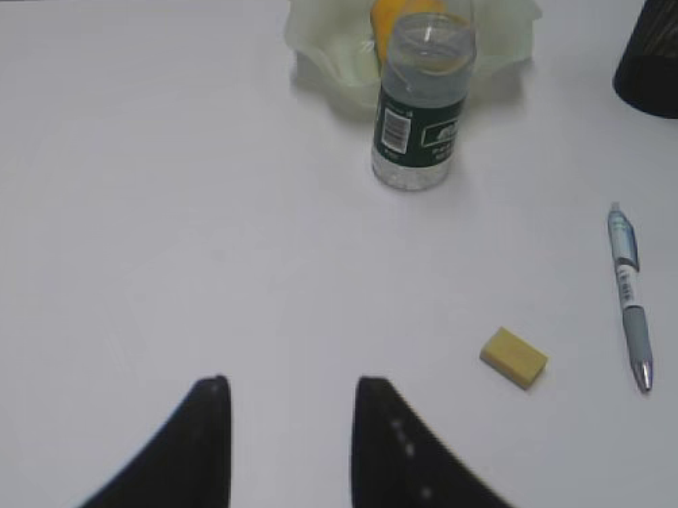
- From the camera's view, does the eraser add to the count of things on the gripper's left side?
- No.
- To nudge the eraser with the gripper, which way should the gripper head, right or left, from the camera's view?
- Right.
